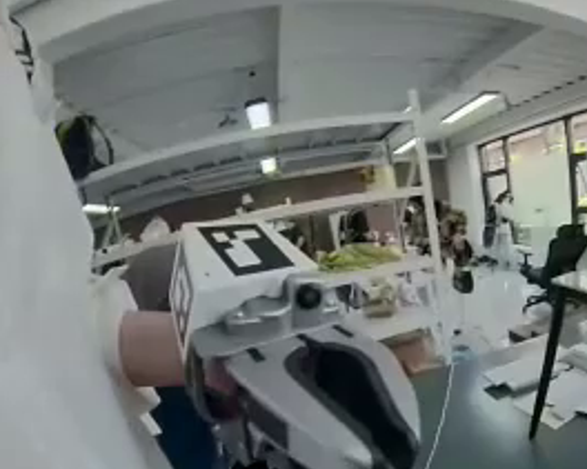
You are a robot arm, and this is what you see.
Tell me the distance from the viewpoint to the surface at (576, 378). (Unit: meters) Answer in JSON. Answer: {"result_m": 1.261}
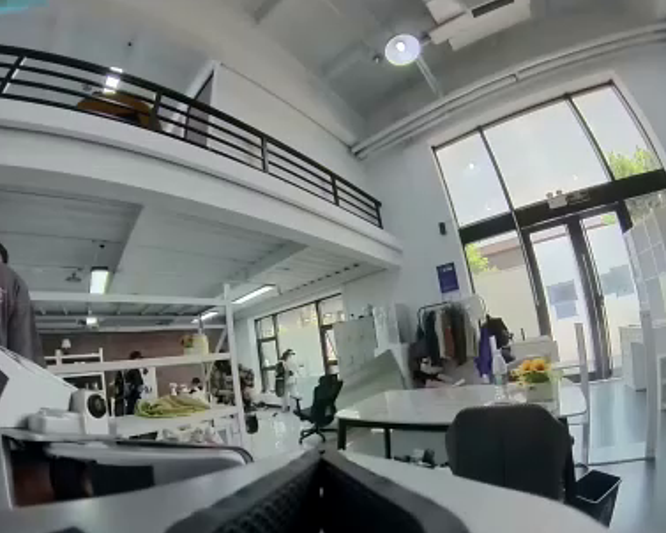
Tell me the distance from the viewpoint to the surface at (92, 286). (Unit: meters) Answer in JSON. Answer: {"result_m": 2.760}
